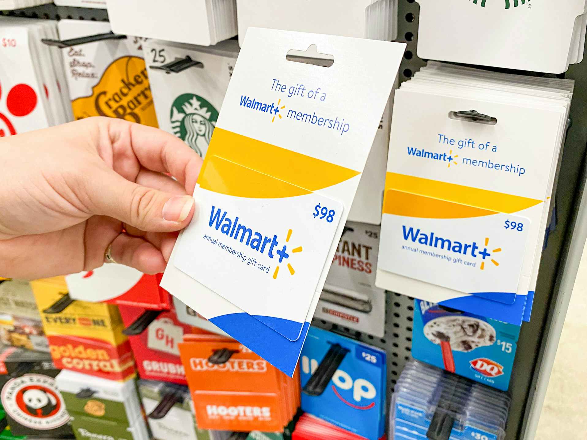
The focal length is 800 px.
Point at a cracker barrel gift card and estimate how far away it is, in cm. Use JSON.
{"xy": [107, 75], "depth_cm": 69.7}
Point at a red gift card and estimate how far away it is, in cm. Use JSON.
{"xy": [92, 356], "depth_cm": 85.2}
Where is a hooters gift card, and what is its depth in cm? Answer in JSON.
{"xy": [236, 386], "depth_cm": 76.2}
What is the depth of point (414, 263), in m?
0.564
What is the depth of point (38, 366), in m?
0.905
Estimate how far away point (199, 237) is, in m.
0.548
